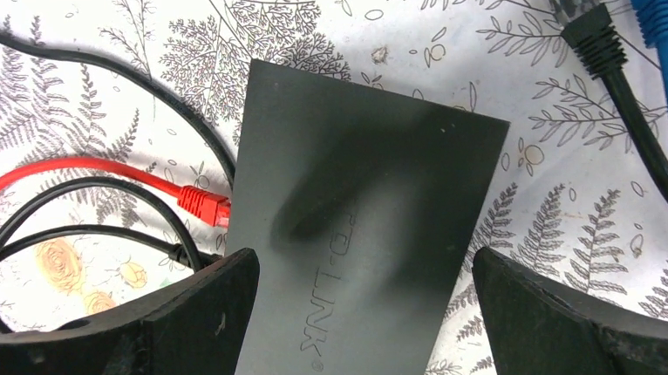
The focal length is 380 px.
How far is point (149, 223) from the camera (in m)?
0.207
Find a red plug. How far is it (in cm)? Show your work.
Position in the image: (207, 205)
Edges: (200, 218), (209, 191)
Size in the image = √((209 - 200)² + (218 - 191)²) = 28 px
Actual size ≈ 1.3 cm
Depth = focal length · actual size / size in the image = 380 · 1.3 / 28 = 17.6 cm
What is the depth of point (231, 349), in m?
0.120
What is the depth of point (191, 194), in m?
0.177
